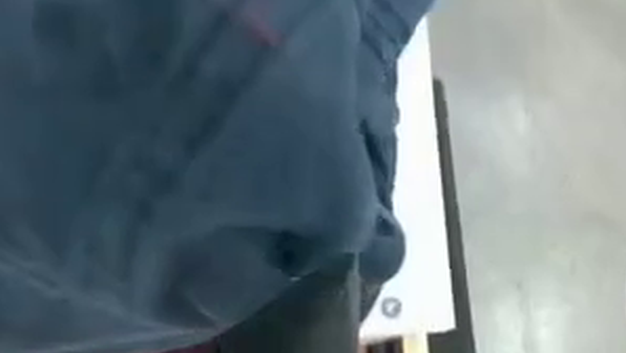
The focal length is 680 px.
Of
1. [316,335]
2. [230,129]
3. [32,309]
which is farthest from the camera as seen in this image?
[32,309]

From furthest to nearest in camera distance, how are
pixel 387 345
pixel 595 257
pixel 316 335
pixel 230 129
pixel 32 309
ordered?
pixel 595 257 > pixel 387 345 > pixel 32 309 > pixel 230 129 > pixel 316 335

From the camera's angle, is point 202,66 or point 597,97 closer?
point 202,66

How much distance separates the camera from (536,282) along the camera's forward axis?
1.428 meters

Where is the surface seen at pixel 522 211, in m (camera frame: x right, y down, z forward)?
(0.465, 0.078, 1.468)

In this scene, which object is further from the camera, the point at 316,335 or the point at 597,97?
the point at 597,97

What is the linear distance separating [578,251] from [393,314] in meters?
1.174

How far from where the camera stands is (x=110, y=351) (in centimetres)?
24.7

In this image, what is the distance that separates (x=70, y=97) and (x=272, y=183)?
5.8 centimetres

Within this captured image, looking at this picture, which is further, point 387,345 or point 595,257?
point 595,257

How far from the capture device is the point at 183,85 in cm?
18.8

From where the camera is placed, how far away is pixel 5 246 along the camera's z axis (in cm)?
20.1

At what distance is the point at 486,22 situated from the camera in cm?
158.6

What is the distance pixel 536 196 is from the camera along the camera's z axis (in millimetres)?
1485

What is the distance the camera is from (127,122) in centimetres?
18.8

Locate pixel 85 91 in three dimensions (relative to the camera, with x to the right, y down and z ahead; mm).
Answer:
(-57, -22, 188)

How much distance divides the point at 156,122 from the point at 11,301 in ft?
0.232

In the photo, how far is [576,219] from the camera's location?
1.490 metres

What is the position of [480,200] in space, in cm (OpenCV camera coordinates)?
(36.5, 5.3, 145.4)

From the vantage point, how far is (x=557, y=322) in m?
1.412

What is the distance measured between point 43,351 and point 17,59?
3.57 inches

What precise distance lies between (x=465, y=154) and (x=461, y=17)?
33.8cm

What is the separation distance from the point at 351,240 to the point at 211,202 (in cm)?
3.7
